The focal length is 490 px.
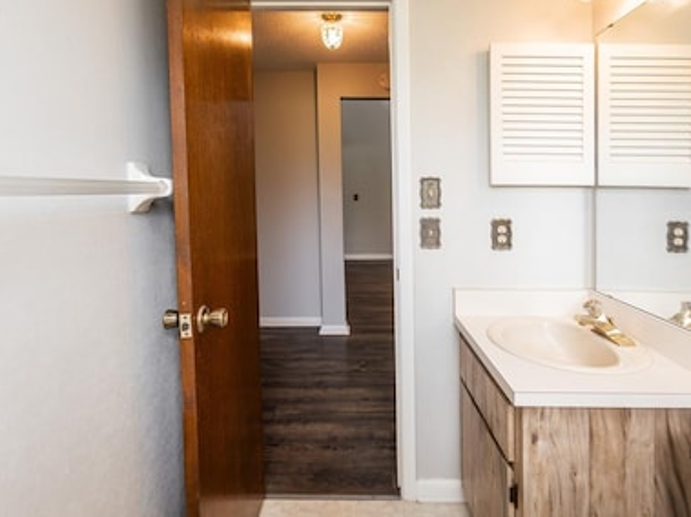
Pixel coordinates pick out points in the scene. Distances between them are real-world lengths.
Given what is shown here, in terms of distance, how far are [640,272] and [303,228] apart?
122 inches

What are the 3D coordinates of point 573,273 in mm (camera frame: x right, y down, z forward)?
(899, 60, 1938)

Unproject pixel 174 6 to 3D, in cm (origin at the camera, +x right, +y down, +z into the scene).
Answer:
(-38, -56, 107)

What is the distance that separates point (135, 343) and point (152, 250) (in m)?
0.24

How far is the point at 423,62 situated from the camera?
1.88m

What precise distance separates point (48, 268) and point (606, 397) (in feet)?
4.05

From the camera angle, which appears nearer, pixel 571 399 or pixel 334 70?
pixel 571 399

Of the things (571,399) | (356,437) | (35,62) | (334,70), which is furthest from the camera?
(334,70)

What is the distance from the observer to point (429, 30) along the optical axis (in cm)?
187

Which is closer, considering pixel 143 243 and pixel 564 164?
pixel 143 243

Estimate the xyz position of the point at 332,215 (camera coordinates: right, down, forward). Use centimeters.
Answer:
(-11, -38, 433)

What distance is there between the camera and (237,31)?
158 cm

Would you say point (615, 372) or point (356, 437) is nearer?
point (615, 372)

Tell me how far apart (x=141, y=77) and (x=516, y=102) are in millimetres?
1310

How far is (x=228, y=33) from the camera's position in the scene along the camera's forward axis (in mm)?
1474

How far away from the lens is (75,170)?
924 mm

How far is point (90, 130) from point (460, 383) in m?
1.57

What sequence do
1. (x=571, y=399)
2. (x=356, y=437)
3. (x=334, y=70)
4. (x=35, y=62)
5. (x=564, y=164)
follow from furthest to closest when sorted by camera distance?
(x=334, y=70) > (x=356, y=437) > (x=564, y=164) > (x=571, y=399) > (x=35, y=62)

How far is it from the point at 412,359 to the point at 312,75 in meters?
3.07

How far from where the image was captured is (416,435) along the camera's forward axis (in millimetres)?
2020

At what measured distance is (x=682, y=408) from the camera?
3.92 feet

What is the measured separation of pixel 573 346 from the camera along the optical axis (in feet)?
5.71

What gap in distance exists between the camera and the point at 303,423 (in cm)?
271
